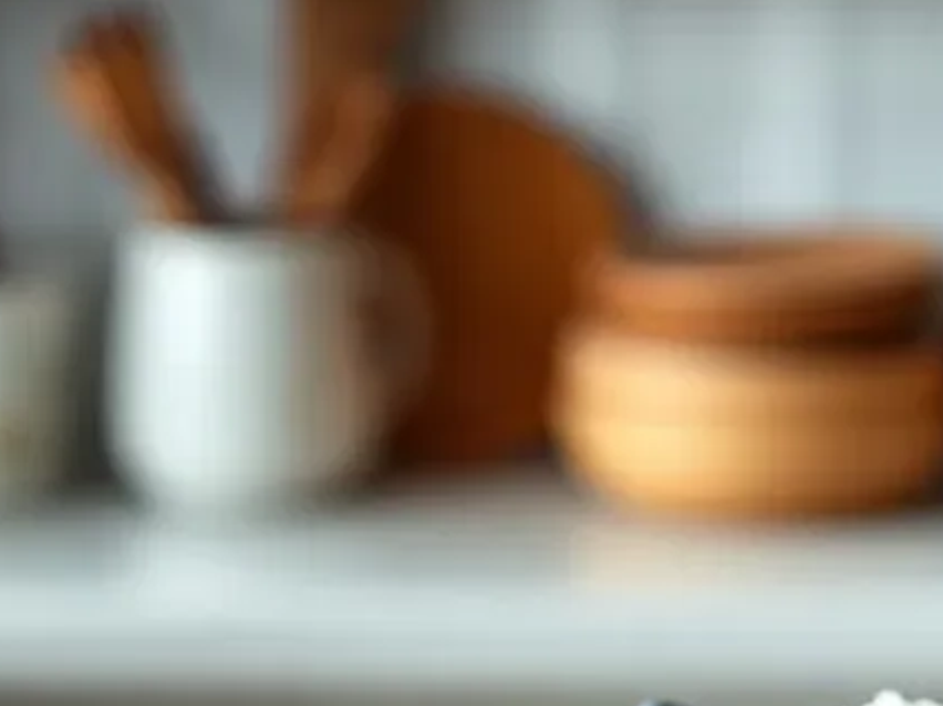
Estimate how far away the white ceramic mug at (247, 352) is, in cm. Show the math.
Endpoints: (107, 368), (420, 368)
Physical size ≈ 16.2 cm
Apparent size = 420 − 107 = 313 px
Focal length ≈ 5590 px
Distance = focal length × physical size / apparent size = 5590 × 16.2 / 313 = 289.3 cm
